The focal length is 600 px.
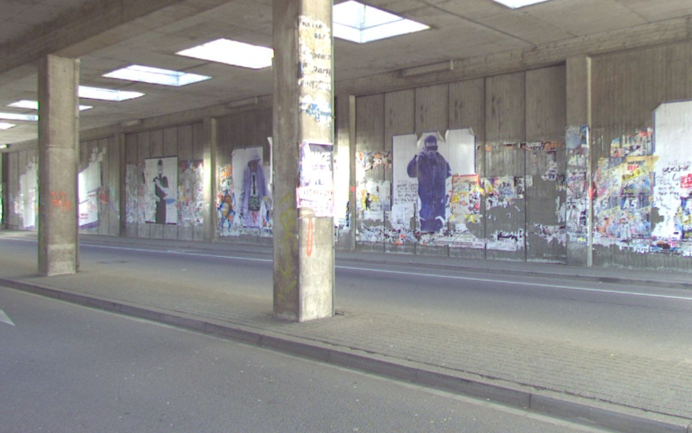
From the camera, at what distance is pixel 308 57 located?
6739mm

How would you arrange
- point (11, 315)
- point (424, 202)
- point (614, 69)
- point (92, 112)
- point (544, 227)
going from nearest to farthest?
point (11, 315), point (614, 69), point (544, 227), point (424, 202), point (92, 112)

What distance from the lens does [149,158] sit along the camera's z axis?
25.9 meters

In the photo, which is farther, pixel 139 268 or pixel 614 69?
pixel 139 268

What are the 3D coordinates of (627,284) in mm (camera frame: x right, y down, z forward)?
(5242, 1243, 10885)

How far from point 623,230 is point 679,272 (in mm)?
1373

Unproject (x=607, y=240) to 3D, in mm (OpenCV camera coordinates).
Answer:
(5580, 493, 12478)

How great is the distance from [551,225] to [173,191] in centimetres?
1626

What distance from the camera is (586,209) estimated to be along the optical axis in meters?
12.6

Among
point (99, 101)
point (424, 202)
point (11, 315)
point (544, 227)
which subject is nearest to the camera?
point (11, 315)

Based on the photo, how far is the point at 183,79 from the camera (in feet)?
59.4

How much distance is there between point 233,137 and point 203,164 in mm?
1786

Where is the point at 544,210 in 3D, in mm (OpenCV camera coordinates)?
(4551, -137, 13456)

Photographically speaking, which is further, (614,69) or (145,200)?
(145,200)

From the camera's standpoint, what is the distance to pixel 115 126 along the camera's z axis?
2741 cm

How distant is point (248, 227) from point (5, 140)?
19.5m

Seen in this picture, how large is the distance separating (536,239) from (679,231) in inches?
122

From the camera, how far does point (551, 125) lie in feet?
43.6

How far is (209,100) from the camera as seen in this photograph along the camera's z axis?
2066 cm

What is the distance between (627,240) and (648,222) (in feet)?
1.87

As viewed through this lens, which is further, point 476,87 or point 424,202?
point 424,202

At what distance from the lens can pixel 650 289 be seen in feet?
32.8

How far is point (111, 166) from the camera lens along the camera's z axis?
28.3m
